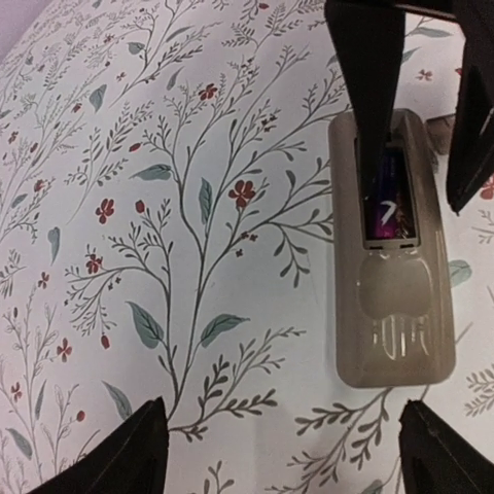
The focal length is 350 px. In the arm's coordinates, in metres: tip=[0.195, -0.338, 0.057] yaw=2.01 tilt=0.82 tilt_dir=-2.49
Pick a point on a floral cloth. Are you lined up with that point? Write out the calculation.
Floral cloth: pixel (144, 218)
Going straight down, the gripper lands at: (310, 401)
Offset right in the image: about -0.097 m
Offset up in the image: about 0.097 m
Image right, in the arm's axes = (cos(yaw), sin(yaw)) = (cos(2.01), sin(2.01)) = (-0.425, 0.905)
Image up, in the arm's axes = (-sin(yaw), cos(yaw)) = (-0.905, -0.425)
Move = offset right * image right + offset up * image up = -0.097 * (-0.425, 0.905) + 0.097 * (-0.905, -0.425) = (-0.047, -0.129) m
Target = tip + move = (0.195, -0.338) + (-0.047, -0.129) = (0.148, -0.467) m
Length of the move = sqrt((-0.047)^2 + (-0.129)^2) = 0.137 m
Lined up (within 0.02 m)? 0.137 >= 0.02, so no
